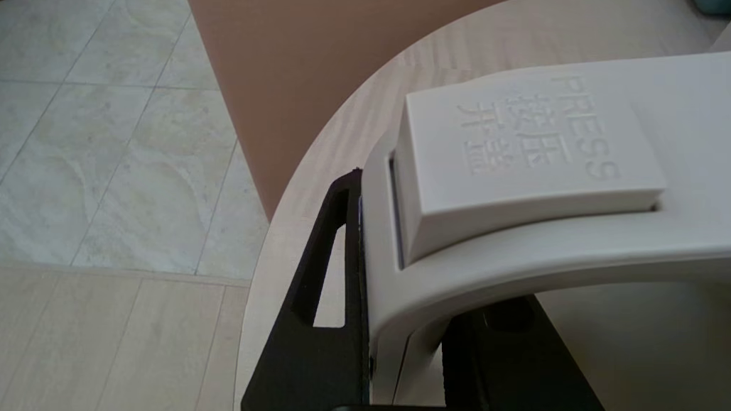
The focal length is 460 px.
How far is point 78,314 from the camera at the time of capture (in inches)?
40.53

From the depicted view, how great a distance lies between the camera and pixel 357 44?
482mm

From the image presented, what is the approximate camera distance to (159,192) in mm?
1212

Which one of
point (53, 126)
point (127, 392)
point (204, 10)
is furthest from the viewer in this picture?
point (53, 126)

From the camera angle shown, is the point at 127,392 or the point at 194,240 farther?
the point at 194,240

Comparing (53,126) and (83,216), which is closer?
(83,216)

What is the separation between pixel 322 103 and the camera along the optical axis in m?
0.561

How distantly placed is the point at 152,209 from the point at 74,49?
0.782 metres

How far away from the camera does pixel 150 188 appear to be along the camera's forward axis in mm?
1221

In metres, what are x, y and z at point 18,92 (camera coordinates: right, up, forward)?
(-1.088, 0.354, 1.432)

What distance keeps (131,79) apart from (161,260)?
0.689 metres

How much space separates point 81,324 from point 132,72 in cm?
84.0

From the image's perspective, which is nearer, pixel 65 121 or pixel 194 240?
pixel 194 240

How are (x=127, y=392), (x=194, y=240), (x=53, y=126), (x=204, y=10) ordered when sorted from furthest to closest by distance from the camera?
(x=53, y=126) > (x=194, y=240) > (x=127, y=392) > (x=204, y=10)

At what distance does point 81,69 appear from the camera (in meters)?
1.487

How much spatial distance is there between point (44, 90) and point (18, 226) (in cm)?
51.5

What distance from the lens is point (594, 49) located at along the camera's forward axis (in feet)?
1.156

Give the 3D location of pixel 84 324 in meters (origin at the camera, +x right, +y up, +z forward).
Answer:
(-0.625, -0.265, 1.017)

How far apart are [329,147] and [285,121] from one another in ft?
1.080

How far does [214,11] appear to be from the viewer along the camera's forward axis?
0.471m

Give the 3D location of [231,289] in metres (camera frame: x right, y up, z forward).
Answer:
(-0.307, -0.193, 1.060)

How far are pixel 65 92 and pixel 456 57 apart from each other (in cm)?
150.4

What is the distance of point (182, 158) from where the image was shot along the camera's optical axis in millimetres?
1277
